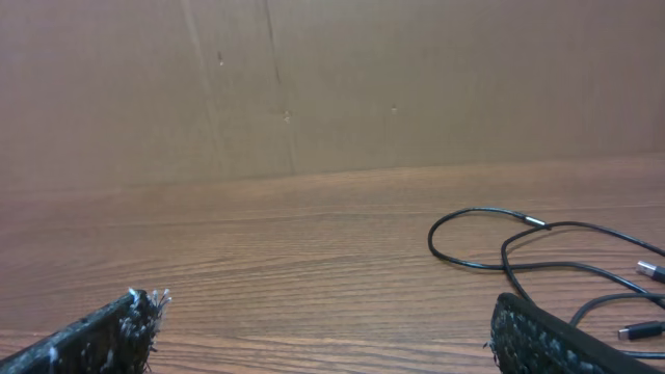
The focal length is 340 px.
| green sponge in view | NO. |
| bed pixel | No bed visible. |
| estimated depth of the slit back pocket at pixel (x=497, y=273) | No slit back pocket visible. |
